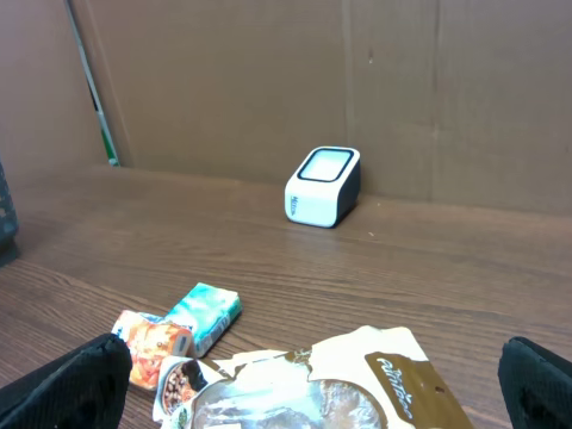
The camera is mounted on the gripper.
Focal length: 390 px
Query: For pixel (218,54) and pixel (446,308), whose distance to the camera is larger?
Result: Pixel (218,54)
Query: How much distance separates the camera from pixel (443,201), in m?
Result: 0.607 m
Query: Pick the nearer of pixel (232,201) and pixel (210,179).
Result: Pixel (232,201)
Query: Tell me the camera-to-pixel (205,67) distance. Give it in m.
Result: 0.763 m
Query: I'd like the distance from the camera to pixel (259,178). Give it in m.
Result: 0.802 m
